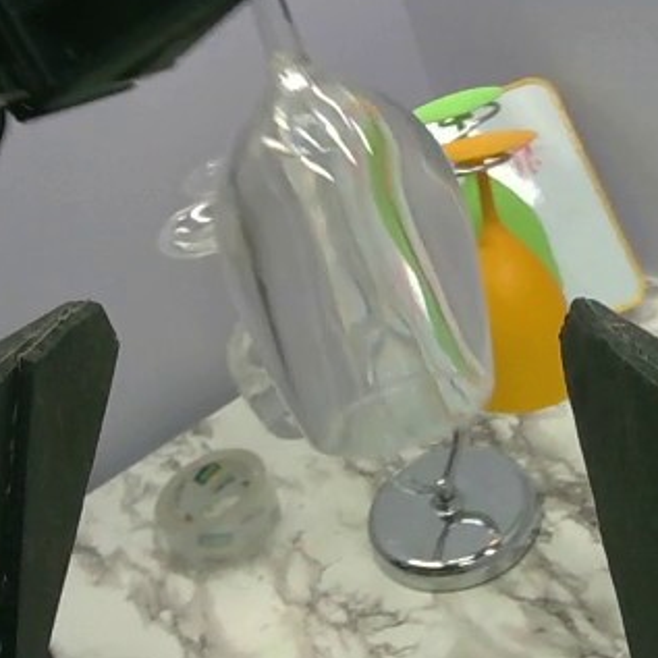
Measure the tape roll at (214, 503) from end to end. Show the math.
Actual size ≈ 10.9 cm
Opposite edges: (157, 530), (273, 491)
Size in the image = sqrt((273 - 157)^2 + (530 - 491)^2) = 122 px
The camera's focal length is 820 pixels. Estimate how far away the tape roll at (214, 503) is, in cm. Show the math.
Depth = focal length * actual size / size in the image = 820 * 10.9 / 122 = 73.3 cm
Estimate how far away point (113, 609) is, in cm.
71.2
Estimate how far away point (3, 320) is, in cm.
84.3
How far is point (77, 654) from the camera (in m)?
0.678
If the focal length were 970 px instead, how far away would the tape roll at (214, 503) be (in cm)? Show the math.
Depth = focal length * actual size / size in the image = 970 * 10.9 / 122 = 86.7 cm
